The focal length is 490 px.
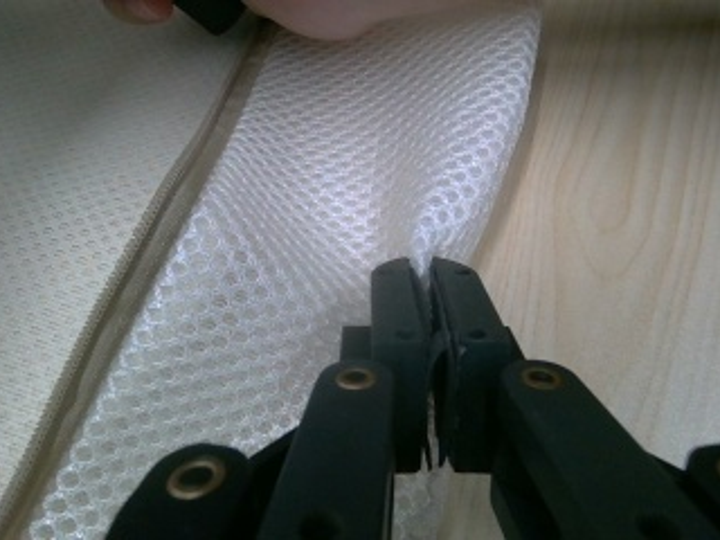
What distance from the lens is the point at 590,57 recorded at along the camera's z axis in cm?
15.7

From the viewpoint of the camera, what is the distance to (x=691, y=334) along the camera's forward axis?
0.395ft

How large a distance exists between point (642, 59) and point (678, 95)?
1.7cm

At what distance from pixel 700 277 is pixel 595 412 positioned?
0.085 metres

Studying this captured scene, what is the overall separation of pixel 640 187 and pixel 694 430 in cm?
6.7

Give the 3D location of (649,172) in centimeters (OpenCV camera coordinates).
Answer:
(8.4, -2.8, 13.9)

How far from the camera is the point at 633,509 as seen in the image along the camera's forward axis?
5.0 cm

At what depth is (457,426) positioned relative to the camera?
0.078 metres

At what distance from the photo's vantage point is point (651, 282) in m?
0.128

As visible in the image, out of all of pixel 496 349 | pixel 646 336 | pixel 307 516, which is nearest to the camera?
pixel 307 516

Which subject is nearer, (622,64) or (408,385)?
(408,385)

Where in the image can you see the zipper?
[138,280]

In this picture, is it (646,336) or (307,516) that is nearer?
(307,516)

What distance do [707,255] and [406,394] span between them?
0.099m

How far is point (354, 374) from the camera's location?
74mm

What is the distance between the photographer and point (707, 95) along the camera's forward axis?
14.3 cm

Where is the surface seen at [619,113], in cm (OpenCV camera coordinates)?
(8.0, -4.8, 14.8)

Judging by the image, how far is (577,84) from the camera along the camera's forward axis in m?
0.154
